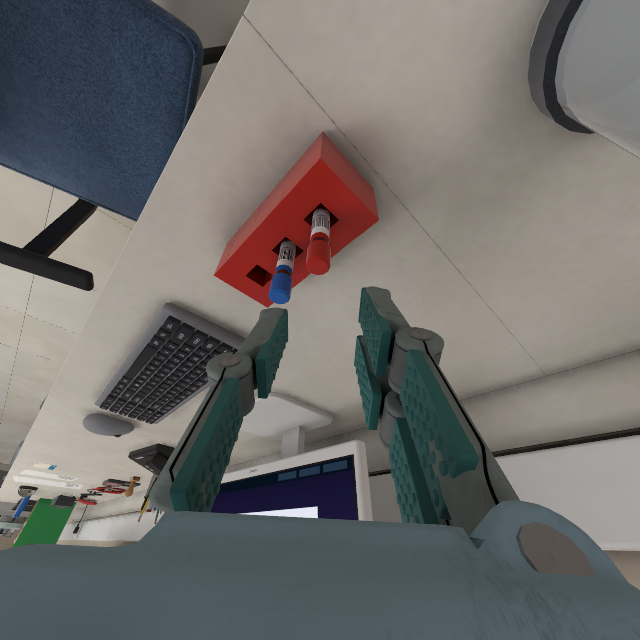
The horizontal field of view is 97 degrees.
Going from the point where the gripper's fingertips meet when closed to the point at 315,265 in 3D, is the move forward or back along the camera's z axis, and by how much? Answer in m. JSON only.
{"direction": "forward", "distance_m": 0.047}

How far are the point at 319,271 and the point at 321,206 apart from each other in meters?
0.064

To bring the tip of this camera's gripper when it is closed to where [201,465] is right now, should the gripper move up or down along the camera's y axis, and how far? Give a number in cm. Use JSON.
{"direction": "down", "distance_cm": 2.1}

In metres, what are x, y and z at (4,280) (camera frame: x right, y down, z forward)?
(-1.810, -0.227, 1.628)

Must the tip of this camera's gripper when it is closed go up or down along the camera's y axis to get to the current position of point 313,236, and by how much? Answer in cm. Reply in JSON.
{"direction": "up", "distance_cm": 6.7}

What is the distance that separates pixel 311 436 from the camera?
758mm

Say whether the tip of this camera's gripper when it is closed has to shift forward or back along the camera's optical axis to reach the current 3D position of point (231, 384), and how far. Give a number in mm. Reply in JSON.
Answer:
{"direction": "back", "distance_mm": 44}

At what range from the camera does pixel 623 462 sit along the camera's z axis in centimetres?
34.2

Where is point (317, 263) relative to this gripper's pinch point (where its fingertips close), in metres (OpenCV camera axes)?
(-0.002, -0.046, 0.046)

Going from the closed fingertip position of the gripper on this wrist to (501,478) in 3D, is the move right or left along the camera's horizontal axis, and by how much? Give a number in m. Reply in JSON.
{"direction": "right", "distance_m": 0.031}

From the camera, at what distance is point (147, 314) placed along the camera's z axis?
387 mm

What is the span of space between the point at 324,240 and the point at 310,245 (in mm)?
11

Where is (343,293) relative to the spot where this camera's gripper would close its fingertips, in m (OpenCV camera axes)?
(0.027, -0.043, 0.212)

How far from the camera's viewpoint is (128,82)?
538 mm

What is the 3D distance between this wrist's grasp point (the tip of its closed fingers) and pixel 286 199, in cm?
12.3

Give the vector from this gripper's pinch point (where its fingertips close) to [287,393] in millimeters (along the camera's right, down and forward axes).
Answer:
(-65, 134, 431)

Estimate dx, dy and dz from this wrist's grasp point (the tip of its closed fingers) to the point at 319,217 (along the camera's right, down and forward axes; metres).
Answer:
(-0.001, -0.084, 0.074)

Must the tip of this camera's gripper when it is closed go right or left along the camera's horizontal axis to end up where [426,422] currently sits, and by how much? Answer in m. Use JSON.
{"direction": "right", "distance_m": 0.024}

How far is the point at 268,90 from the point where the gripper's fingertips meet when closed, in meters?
0.184
